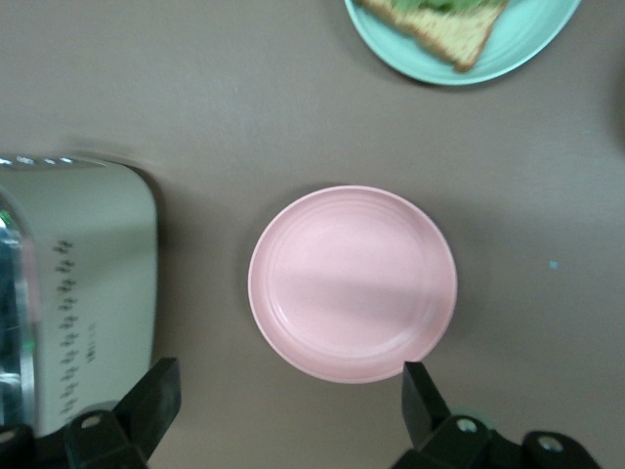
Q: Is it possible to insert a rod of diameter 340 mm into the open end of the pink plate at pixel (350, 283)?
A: no
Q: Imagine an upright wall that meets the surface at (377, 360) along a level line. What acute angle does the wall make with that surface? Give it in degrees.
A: 67°
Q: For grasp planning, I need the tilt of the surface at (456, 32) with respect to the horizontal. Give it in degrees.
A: 4°
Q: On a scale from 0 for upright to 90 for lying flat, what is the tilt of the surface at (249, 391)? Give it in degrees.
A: 90°
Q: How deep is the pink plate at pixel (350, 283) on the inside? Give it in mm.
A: 15 mm
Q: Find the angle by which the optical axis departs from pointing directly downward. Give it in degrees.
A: 12°
